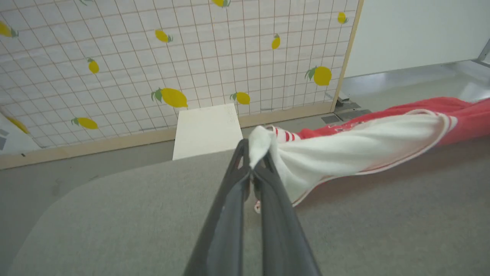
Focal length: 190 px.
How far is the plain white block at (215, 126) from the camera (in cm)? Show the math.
Actual size ≈ 22.4 cm
Edge pixels: (175, 134), (239, 122)
Size in pixels = √((239 - 175)² + (134 - 122)²) = 65 px
Depth = focal length × actual size / size in pixels = 190 × 22.4 / 65 = 65.5 cm
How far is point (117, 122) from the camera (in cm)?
71.3
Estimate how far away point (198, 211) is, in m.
0.199
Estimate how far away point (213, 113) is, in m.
0.715
